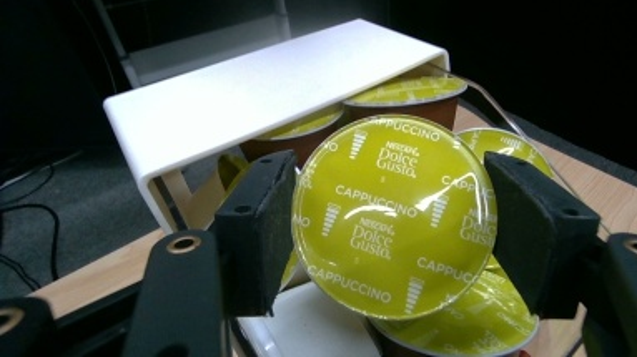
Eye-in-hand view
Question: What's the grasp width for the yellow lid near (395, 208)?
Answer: 50 mm

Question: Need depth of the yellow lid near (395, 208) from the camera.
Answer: 87 mm

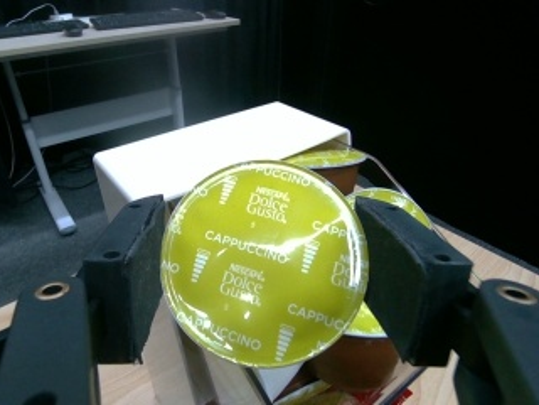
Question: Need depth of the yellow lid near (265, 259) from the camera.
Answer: 86 mm

